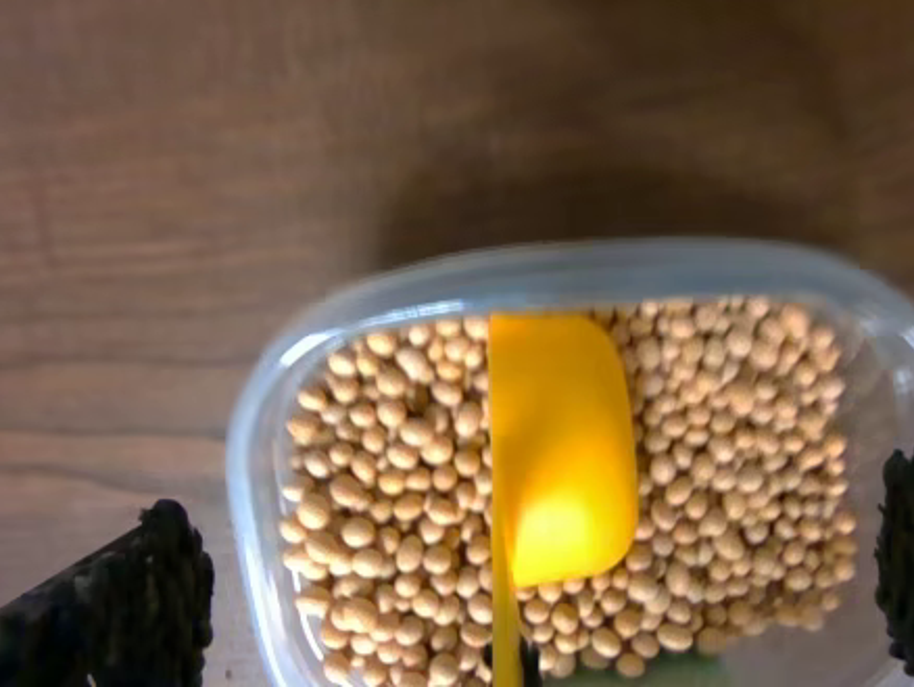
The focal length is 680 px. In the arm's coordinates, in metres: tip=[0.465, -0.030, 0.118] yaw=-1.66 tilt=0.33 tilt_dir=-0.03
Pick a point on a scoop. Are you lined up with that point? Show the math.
Scoop: pixel (560, 412)
Going straight down, the gripper lands at: (523, 451)
Error right in the picture ~ 0.007 m
Error up in the picture ~ 0.008 m
Picture right, in the arm's axes = (cos(yaw), sin(yaw)) = (cos(-1.66), sin(-1.66)) = (-0.089, -0.996)
Picture up, in the arm's axes = (-sin(yaw), cos(yaw)) = (0.996, -0.089)
Move = error right * picture right + error up * picture up = 0.007 * (-0.089, -0.996) + 0.008 * (0.996, -0.089) = (0.007, -0.008) m
New position = tip + move = (0.465, -0.030) + (0.007, -0.008) = (0.472, -0.038) m
Length of the move = sqrt(0.007**2 + (-0.008)**2) = 0.011 m
Lined up (within 0.02 m)? 0.011 < 0.02, so yes
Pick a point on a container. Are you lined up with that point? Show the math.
Container: pixel (908, 404)
Going straight down, the gripper lands at: (523, 451)
Error right in the picture ~ 0.084 m
Error up in the picture ~ 0.010 m
Picture right, in the arm's axes = (cos(yaw), sin(yaw)) = (cos(-1.66), sin(-1.66)) = (-0.089, -0.996)
Picture up, in the arm's axes = (-sin(yaw), cos(yaw)) = (0.996, -0.089)
Move = error right * picture right + error up * picture up = 0.084 * (-0.089, -0.996) + 0.010 * (0.996, -0.089) = (0.002, -0.085) m
New position = tip + move = (0.465, -0.030) + (0.002, -0.085) = (0.467, -0.115) m
Length of the move = sqrt(0.002**2 + (-0.085)**2) = 0.085 m
Lined up (within 0.02 m)? 0.085 >= 0.02, so no
